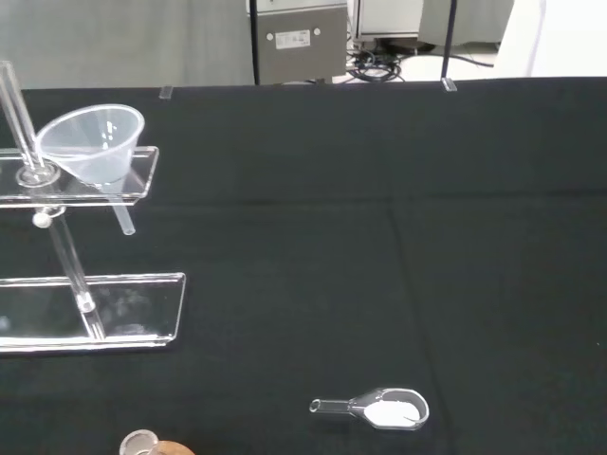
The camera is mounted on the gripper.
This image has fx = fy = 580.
> What's the camera depth reading for the funnel at (94, 141)?
51.9 cm
> What depth does the camera see the point at (126, 195) at?
48.8 cm
> distance from camera to the point at (265, 154)?
86.8 cm
> how far away is the point at (17, 380) from the camera in this shot
56.6 cm
